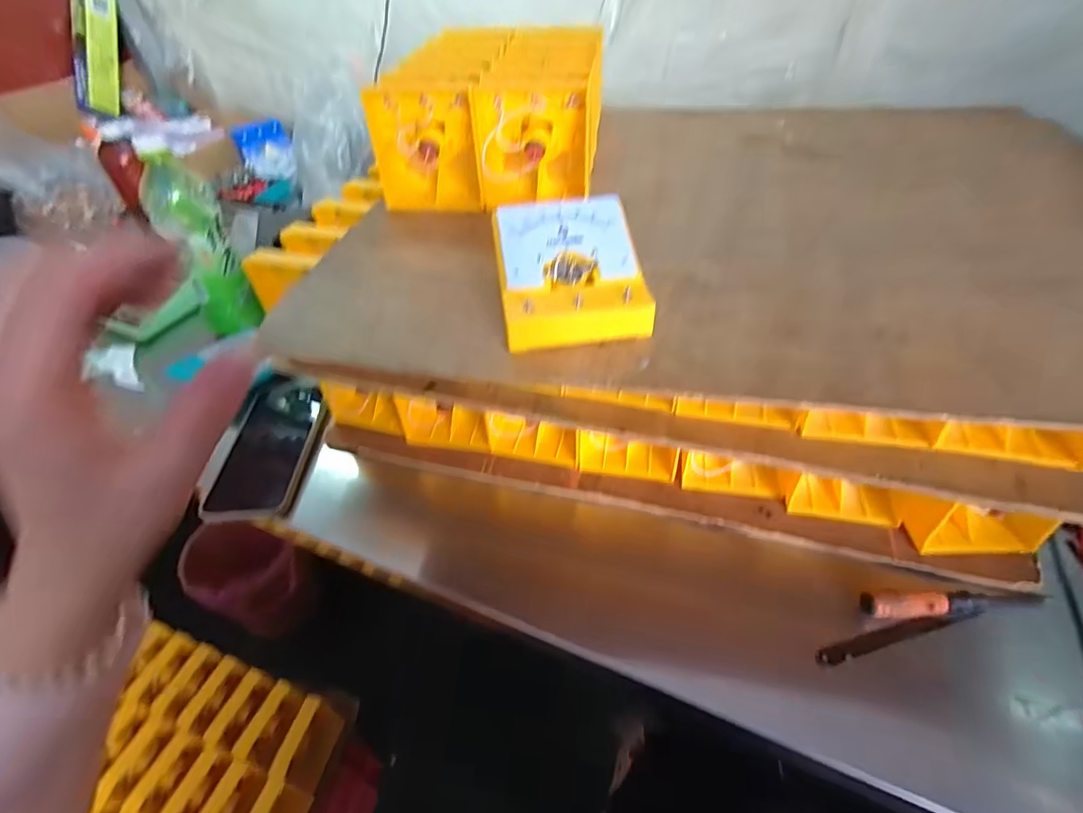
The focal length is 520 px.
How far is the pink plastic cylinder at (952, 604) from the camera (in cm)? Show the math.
Edges: (859, 605), (1043, 602)
Real span ~ 12.7 cm
Span in the image = sqrt((1043 - 859)**2 + (605 - 602)**2) = 184 px
Distance from the camera = focal length * real span / span in the image = 520 * 12.7 / 184 = 35.9 cm
